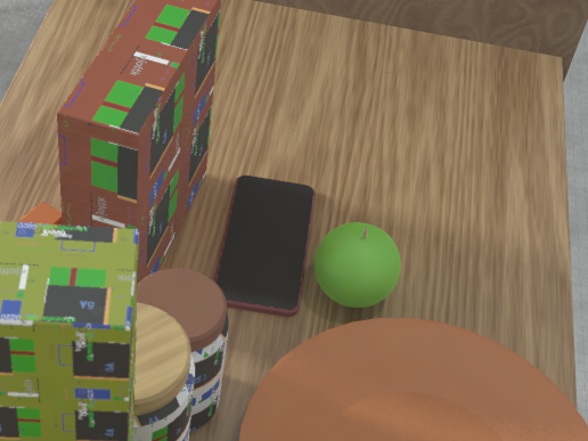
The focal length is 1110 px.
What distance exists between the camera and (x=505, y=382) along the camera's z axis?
825mm

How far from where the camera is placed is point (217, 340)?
2.369ft

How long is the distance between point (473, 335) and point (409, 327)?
0.160 feet

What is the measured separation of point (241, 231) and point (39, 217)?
0.534ft

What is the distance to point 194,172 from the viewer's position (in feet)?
2.970

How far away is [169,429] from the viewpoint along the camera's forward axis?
647 millimetres

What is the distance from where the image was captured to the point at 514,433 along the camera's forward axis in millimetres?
804

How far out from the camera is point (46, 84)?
1017 mm

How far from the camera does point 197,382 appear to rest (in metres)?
0.731

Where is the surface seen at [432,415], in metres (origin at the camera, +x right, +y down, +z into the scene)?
(0.101, 0.143, 0.810)

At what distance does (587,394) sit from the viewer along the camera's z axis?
5.594 feet

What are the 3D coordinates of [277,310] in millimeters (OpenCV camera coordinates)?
(-13, 70, 857)

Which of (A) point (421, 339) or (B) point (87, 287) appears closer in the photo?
(B) point (87, 287)

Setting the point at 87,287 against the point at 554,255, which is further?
the point at 554,255

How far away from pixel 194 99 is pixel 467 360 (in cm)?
28.4

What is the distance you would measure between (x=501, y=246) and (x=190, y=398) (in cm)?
38.1

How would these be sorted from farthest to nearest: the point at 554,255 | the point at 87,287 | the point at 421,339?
the point at 554,255
the point at 421,339
the point at 87,287
